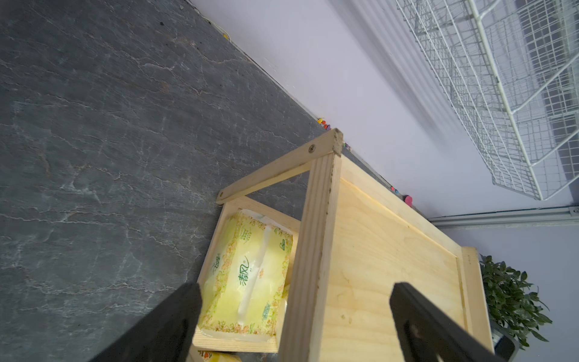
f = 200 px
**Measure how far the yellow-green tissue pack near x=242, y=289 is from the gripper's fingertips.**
roughly 17.5 centimeters

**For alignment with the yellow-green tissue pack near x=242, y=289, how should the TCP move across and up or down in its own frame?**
left: 5.9 centimeters and down: 13.2 centimeters

